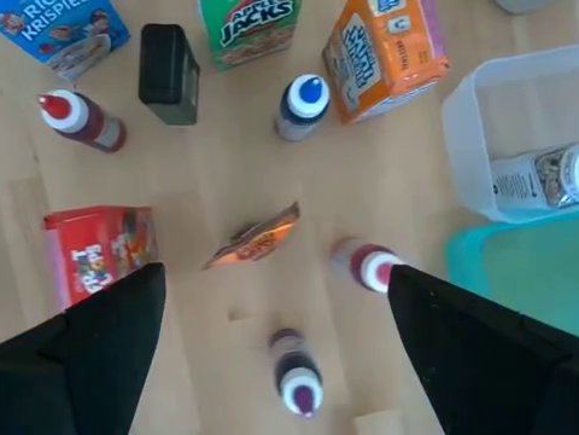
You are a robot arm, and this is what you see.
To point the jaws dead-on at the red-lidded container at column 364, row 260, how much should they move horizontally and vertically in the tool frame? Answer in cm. 7.5 centimetres to the right, 7.3 centimetres down
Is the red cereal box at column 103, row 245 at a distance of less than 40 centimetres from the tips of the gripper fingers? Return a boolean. true
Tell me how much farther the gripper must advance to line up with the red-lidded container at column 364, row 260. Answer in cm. around 15.5 centimetres
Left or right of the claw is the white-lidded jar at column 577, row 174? right
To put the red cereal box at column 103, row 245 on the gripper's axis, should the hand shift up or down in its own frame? down
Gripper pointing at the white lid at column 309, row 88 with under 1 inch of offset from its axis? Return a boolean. false
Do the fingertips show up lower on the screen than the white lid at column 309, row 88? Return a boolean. true
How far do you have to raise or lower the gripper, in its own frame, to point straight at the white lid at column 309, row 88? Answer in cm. 4.2 centimetres up
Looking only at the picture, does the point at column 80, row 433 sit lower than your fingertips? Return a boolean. true
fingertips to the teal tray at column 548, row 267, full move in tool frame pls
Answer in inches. 10.8 inches to the right, 4.7 inches down, 9.0 inches forward
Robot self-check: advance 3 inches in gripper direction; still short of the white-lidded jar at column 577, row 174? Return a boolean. true
